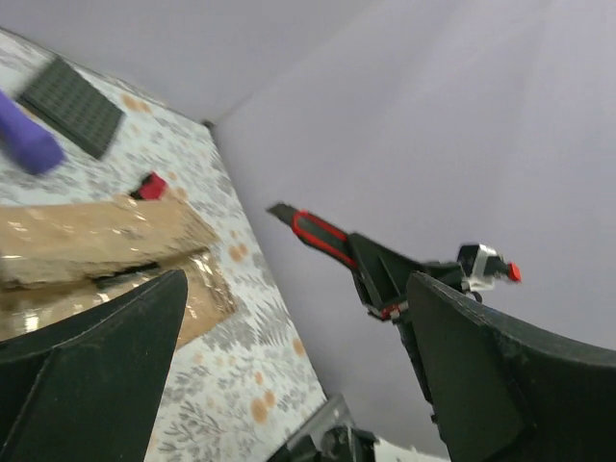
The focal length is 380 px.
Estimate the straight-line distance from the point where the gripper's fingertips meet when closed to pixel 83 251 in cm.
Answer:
12.7

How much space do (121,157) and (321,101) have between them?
47.4 cm

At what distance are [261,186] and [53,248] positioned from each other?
76.1 centimetres

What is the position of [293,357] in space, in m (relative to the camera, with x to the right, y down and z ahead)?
(-0.015, 0.249, 0.765)

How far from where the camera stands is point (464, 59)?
2.495 feet

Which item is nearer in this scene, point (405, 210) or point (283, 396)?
point (283, 396)

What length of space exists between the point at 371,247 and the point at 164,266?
0.697ft

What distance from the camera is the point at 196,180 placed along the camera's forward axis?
2.586ft

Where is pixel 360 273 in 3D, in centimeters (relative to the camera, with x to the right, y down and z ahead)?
(6.2, 4.1, 39.3)

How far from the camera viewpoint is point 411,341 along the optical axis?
0.395m

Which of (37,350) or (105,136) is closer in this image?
(37,350)

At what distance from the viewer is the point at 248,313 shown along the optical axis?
71.0 cm

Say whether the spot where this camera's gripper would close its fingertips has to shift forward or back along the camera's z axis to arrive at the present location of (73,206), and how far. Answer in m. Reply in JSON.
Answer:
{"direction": "forward", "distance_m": 0.072}

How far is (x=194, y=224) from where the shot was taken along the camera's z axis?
0.304 metres

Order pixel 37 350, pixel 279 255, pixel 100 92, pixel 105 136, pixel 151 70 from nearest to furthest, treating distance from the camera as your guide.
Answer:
pixel 37 350, pixel 105 136, pixel 100 92, pixel 151 70, pixel 279 255

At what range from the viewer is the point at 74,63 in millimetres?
656

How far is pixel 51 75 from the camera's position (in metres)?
0.543

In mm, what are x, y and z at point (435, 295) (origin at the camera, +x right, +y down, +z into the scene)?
(43, 20, 120)

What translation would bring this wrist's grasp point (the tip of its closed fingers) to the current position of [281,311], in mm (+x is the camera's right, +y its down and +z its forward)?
(-40, 148, 667)

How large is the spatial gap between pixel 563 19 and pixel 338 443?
32.73 inches

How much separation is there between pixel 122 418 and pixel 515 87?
842mm

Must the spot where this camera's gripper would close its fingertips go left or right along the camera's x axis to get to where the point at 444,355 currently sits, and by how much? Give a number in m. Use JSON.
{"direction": "right", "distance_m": 0.045}

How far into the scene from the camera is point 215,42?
768 mm

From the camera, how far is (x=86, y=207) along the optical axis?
22.8 cm

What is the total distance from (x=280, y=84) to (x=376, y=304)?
2.364ft

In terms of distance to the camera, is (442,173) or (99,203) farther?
(442,173)

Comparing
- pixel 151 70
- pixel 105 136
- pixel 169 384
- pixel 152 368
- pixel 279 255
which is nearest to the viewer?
pixel 152 368
